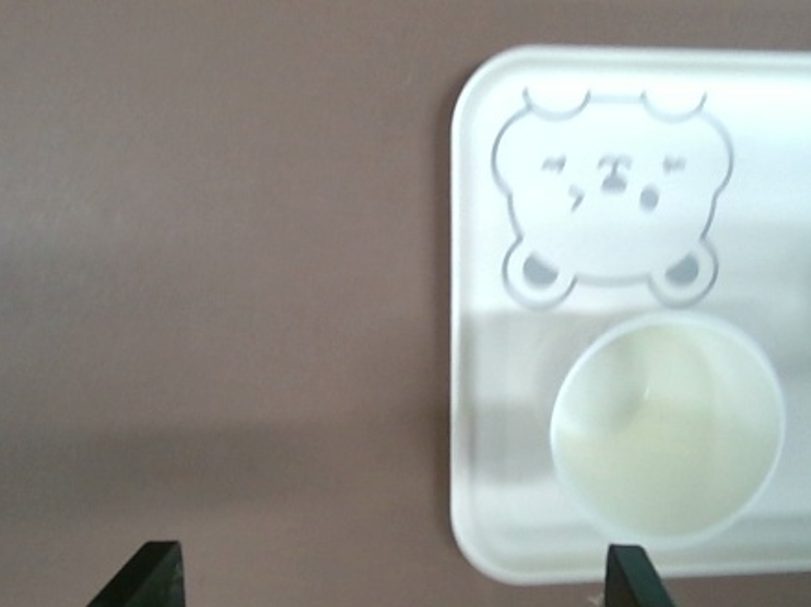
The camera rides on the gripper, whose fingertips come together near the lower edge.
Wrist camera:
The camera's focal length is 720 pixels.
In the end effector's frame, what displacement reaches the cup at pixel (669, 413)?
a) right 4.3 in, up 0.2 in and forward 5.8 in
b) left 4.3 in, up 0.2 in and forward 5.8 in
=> a) right 4.3 in, up 0.2 in and forward 5.8 in
